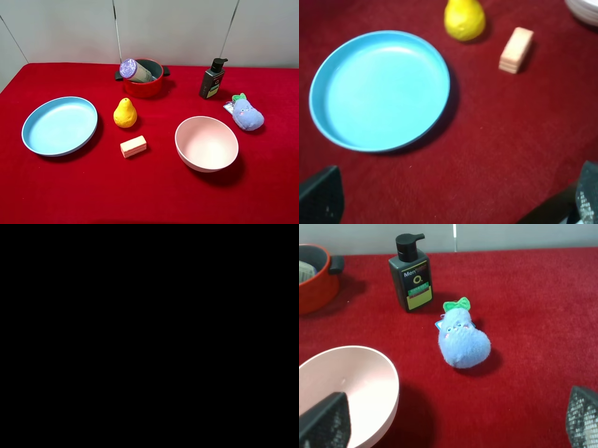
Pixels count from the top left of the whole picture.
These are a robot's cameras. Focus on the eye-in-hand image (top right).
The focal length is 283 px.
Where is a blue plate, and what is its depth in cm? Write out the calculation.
Pixel: (378, 89)
Endpoints: (309, 91), (449, 91)
Span in pixels = 449 − 309 = 140 px
Actual span ≈ 21.1 cm
Distance = focal length × actual span ÷ span in pixels = 283 × 21.1 ÷ 140 = 42.7 cm
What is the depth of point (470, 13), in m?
0.450
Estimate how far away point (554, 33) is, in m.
0.484
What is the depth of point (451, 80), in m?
0.461
